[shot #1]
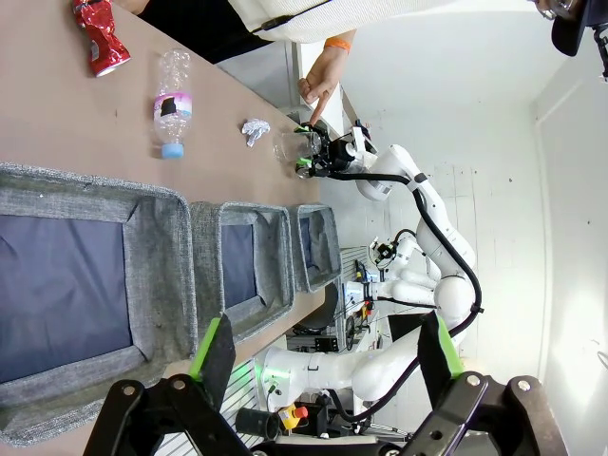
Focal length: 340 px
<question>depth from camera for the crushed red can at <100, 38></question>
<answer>Roughly 31 cm from the viewpoint.</answer>
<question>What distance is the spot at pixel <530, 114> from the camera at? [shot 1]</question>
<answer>About 325 cm.</answer>
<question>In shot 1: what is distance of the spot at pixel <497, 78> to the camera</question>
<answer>It's about 271 cm away.</answer>
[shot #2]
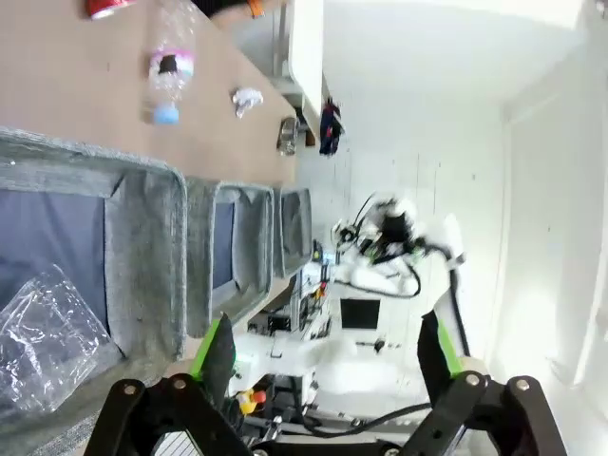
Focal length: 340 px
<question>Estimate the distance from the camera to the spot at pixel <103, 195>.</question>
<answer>Maybe 32 cm.</answer>
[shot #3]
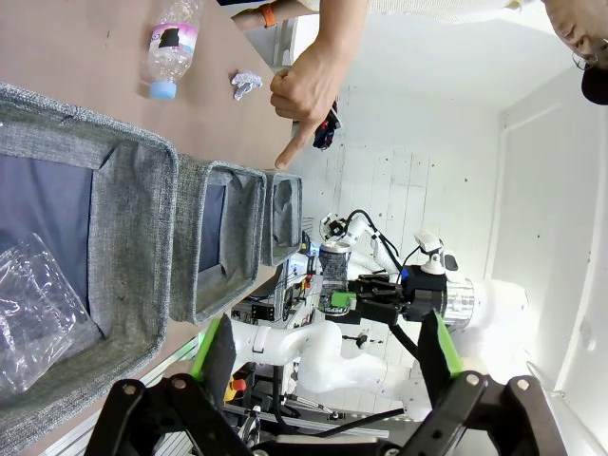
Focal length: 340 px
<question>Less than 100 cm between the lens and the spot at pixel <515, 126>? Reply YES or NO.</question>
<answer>NO</answer>
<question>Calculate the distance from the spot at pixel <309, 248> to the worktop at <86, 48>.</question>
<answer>About 221 cm, straight-line.</answer>
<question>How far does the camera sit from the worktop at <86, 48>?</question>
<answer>26 cm from the camera.</answer>
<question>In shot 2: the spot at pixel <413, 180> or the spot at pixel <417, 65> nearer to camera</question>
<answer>The spot at pixel <417, 65> is closer to the camera.</answer>
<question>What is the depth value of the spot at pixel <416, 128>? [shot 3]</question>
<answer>Approximately 369 cm.</answer>
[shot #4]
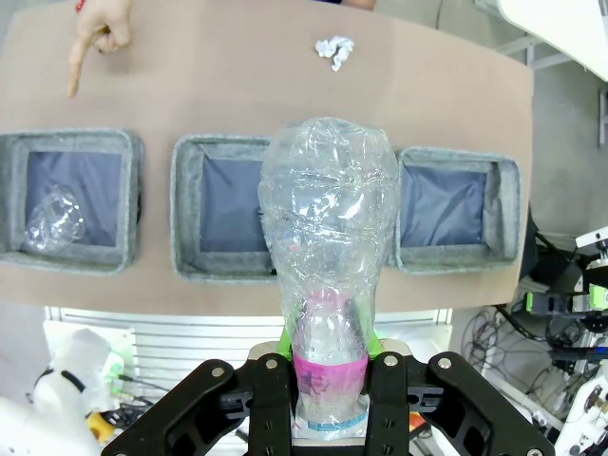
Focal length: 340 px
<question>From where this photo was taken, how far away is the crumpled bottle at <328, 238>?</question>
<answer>10 cm from the camera.</answer>
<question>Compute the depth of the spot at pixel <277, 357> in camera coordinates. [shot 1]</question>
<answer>The spot at pixel <277, 357> sits about 104 cm away.</answer>
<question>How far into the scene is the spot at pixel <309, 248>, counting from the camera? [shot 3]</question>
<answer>The camera is 243 cm from the spot at pixel <309, 248>.</answer>
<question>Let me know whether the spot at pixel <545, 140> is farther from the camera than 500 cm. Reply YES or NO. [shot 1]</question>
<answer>NO</answer>
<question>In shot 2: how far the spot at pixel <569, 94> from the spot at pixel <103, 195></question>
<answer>Looks like 305 cm.</answer>
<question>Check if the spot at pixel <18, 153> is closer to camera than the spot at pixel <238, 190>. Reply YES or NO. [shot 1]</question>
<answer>YES</answer>
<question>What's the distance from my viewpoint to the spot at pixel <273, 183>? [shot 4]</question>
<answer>Depth: 11 cm.</answer>
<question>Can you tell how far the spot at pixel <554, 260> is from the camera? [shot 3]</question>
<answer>Around 229 cm.</answer>
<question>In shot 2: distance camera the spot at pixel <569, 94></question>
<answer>Close to 201 cm.</answer>
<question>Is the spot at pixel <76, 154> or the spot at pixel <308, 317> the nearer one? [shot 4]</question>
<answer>The spot at pixel <308, 317> is closer to the camera.</answer>
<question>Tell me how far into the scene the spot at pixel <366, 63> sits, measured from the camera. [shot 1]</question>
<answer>Its depth is about 271 cm.</answer>
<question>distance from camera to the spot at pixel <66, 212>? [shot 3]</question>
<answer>The camera is 27 cm from the spot at pixel <66, 212>.</answer>
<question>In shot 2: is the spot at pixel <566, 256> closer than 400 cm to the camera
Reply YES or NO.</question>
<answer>YES</answer>
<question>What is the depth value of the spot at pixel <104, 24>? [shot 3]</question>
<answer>27 cm or so.</answer>
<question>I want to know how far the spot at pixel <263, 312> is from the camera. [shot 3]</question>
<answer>About 215 cm.</answer>
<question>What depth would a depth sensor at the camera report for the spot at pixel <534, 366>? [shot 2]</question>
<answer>I'd say 253 cm.</answer>
